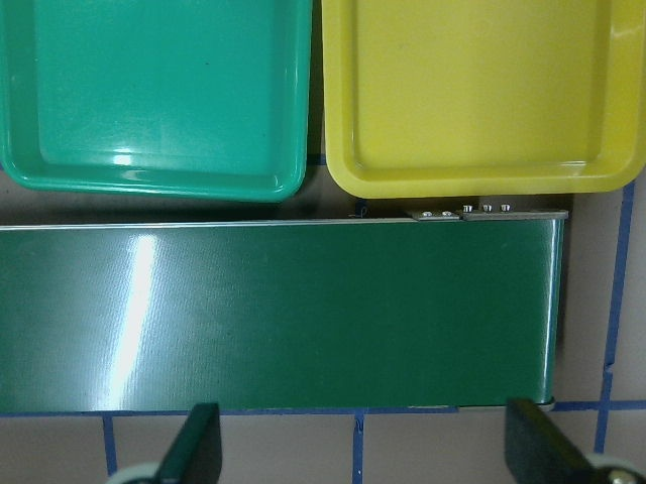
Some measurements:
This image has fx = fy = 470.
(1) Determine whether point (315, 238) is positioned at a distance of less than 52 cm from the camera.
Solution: yes
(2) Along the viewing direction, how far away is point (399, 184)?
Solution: 38.6 cm
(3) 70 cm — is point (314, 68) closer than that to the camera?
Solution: yes
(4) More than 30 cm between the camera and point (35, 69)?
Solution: yes
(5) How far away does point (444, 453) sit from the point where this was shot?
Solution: 46.1 cm
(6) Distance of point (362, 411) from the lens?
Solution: 45.2 cm
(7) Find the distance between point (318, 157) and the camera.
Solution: 40.9 cm
